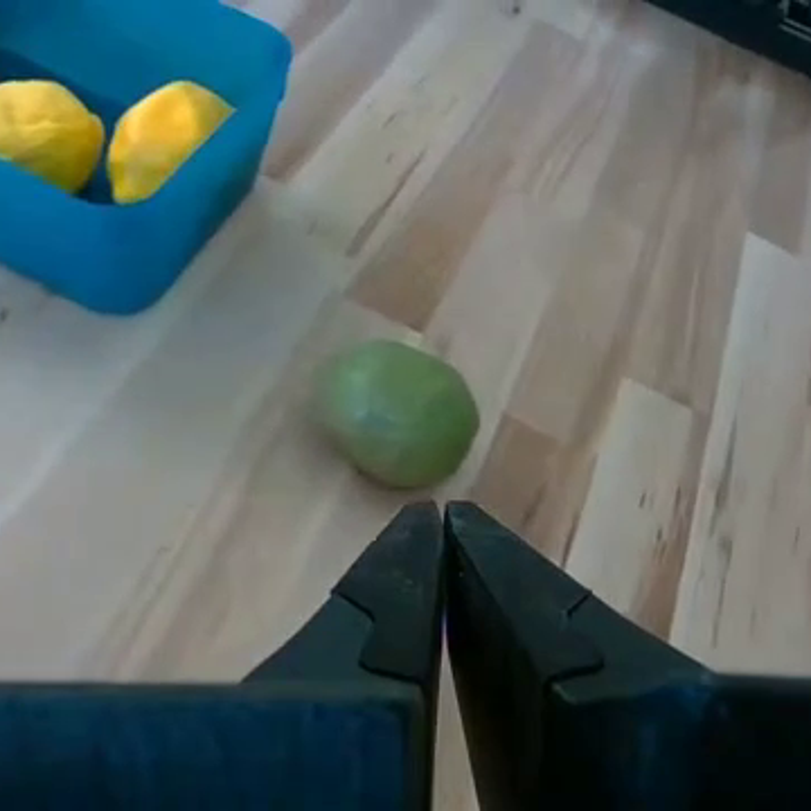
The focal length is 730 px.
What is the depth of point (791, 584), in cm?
29.0
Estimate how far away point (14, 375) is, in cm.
26.4
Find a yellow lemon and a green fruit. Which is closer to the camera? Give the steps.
Yellow lemon: at (174, 120), depth ≈ 28.1 cm
Green fruit: at (399, 415), depth ≈ 24.3 cm
Compare the depths: 24.3 < 28.1
Closer to the camera: green fruit
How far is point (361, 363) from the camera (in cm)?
25.7
